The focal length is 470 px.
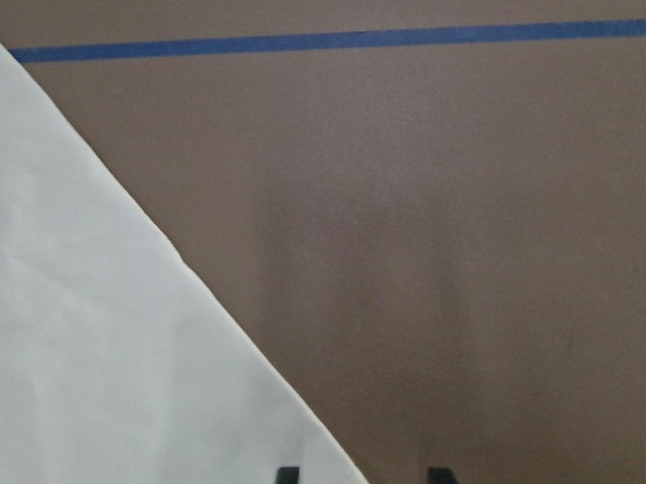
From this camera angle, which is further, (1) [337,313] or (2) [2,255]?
(2) [2,255]

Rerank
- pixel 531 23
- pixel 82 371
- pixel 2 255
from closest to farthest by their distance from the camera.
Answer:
pixel 82 371
pixel 2 255
pixel 531 23

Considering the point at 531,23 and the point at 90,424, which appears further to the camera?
the point at 531,23

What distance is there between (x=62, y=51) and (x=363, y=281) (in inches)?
8.01

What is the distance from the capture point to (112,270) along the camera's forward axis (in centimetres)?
19.9

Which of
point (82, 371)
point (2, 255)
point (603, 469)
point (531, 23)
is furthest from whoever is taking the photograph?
point (531, 23)

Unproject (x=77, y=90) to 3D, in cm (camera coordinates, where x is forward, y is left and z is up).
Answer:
(23.7, 12.6, 7.7)

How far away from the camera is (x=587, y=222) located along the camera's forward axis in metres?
0.190

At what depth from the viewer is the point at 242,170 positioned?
0.696ft

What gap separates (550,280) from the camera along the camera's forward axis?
0.601ft

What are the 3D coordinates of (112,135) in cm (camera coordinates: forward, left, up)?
(22.5, 10.2, 5.1)

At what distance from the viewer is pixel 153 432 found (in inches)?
6.85

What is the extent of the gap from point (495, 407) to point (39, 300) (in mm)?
188

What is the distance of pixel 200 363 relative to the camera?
0.595ft

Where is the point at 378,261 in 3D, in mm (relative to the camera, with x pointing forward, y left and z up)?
(192, -22, -9)

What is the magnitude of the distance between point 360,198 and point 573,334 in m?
0.099

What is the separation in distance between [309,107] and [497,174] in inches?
3.58

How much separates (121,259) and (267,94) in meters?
0.102

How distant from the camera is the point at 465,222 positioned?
0.195 meters

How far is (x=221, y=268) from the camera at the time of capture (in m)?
0.197

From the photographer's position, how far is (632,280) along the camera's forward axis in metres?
0.181

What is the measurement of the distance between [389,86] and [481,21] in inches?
2.32

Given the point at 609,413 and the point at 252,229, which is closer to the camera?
the point at 609,413
